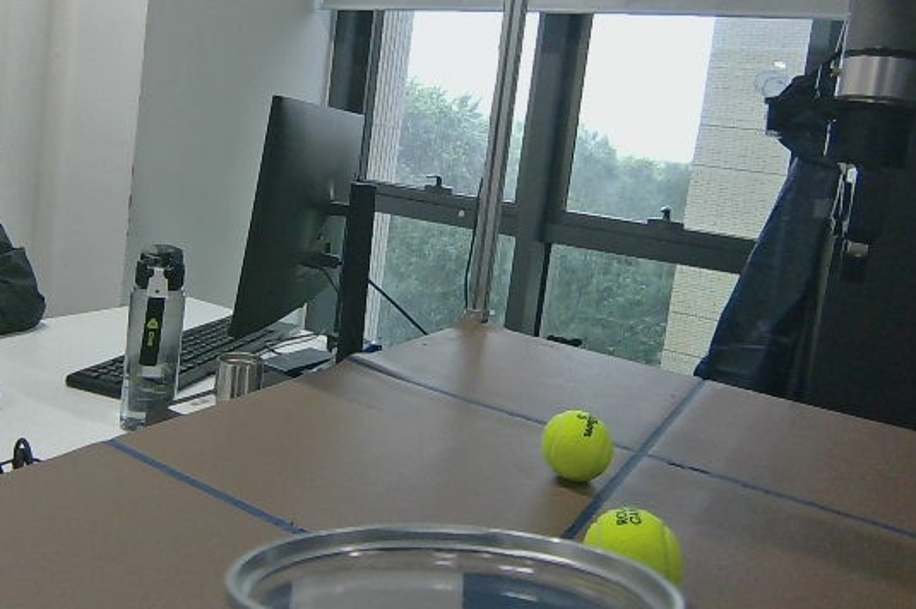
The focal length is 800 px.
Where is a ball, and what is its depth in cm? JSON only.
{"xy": [577, 447], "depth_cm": 75.6}
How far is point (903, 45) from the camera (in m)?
0.691
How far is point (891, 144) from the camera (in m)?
0.698
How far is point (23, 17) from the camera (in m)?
2.376
